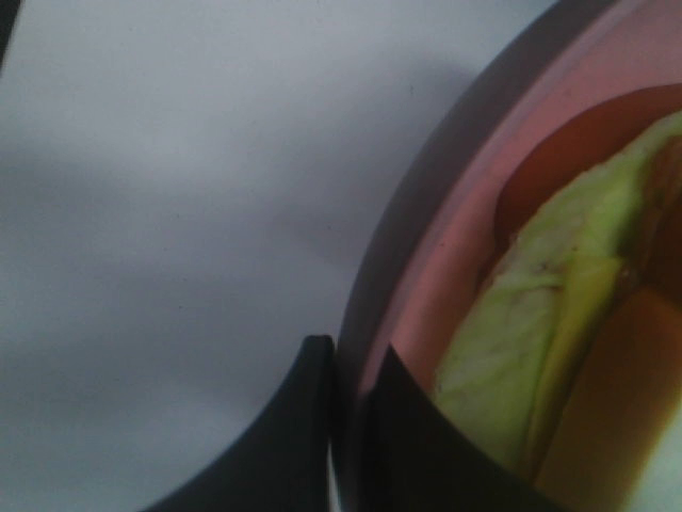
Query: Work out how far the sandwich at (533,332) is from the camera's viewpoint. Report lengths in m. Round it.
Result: 0.10 metres
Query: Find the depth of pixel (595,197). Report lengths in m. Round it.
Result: 0.10 metres
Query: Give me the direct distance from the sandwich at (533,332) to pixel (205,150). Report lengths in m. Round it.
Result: 0.16 metres
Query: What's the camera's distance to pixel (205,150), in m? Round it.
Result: 0.22 metres
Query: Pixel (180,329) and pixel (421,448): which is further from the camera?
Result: Pixel (180,329)
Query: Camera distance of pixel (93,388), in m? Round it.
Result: 0.23 metres
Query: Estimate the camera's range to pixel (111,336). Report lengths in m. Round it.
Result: 0.23 metres
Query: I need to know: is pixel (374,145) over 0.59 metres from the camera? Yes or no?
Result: No
